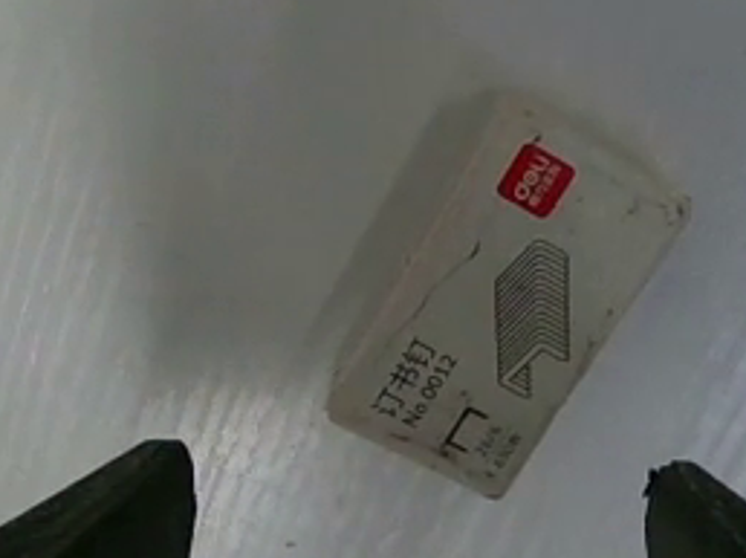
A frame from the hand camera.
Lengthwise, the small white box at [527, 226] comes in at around 5.5 cm.
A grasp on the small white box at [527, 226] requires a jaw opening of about 3.8 cm.
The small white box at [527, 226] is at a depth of 16.1 cm.
